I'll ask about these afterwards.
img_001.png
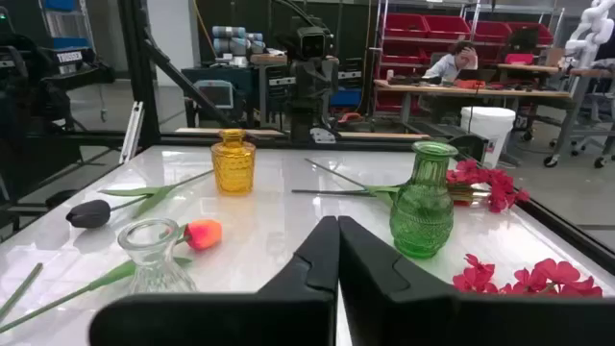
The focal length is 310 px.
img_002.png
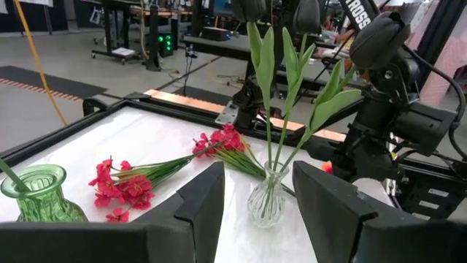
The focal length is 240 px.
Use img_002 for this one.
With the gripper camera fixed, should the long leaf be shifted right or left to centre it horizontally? Left
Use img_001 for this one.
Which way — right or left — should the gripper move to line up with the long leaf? Left
